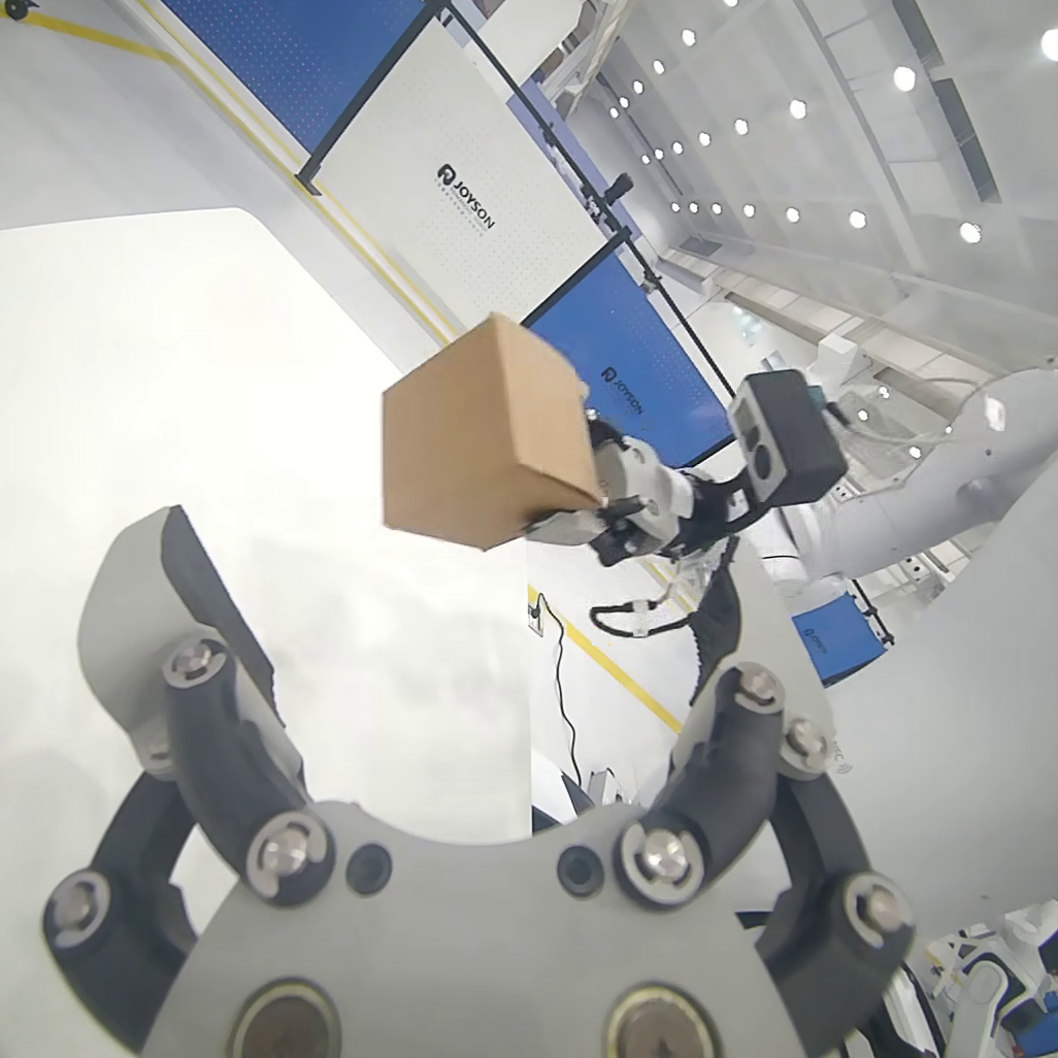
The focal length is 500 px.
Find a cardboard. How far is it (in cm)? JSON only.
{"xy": [484, 435], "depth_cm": 21.5}
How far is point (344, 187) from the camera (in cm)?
267.7
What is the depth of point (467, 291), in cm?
292.0
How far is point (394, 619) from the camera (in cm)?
43.3
